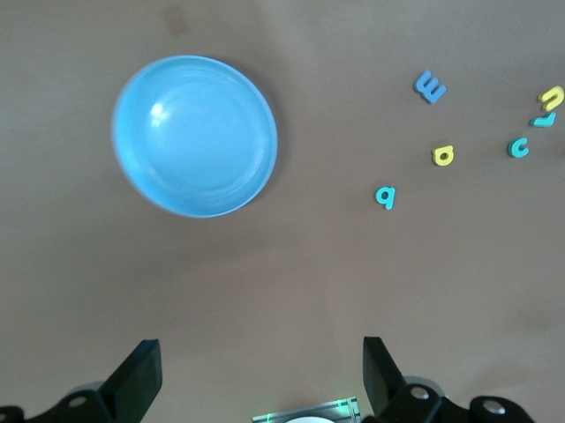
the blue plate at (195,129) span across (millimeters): 199
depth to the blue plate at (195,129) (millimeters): 434
